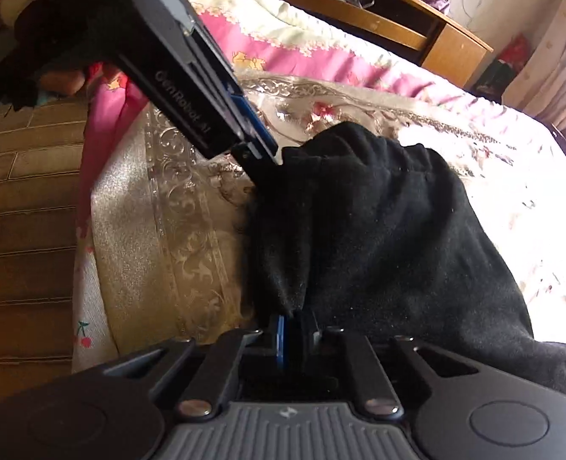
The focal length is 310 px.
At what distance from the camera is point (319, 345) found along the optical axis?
0.09 m

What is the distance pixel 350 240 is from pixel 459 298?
7.1cm

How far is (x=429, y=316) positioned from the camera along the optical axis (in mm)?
139

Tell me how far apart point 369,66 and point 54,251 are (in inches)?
33.06

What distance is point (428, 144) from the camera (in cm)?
32.3

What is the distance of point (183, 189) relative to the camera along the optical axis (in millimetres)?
186

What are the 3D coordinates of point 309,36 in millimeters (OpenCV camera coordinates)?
(39, -291, 411)

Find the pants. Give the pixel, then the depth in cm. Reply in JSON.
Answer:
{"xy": [377, 231], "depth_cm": 14.6}

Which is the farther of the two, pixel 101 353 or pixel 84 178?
pixel 84 178

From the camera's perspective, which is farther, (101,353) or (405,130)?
(405,130)

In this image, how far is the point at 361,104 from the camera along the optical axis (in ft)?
0.99

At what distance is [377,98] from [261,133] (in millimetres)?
262

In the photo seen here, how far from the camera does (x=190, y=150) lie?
7.98 inches

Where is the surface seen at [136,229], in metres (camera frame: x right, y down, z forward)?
(-0.081, -0.001, 0.162)

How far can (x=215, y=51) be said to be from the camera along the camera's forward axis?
0.495 ft

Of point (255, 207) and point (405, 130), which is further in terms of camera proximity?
point (405, 130)

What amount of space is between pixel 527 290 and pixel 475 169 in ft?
0.56

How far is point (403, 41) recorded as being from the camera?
3.034ft
